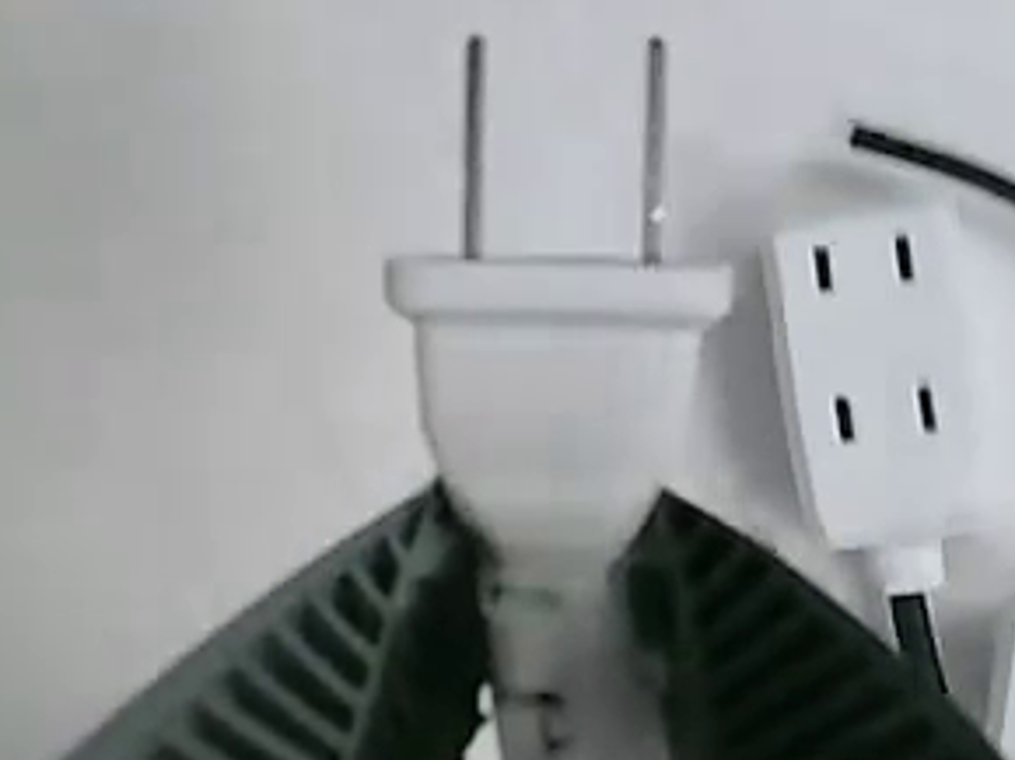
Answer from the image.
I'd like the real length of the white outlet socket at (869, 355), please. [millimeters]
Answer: 53
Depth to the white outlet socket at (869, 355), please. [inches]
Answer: 9.7
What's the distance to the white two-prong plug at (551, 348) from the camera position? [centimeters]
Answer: 12.0
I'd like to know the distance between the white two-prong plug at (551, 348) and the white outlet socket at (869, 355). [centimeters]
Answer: 13.7
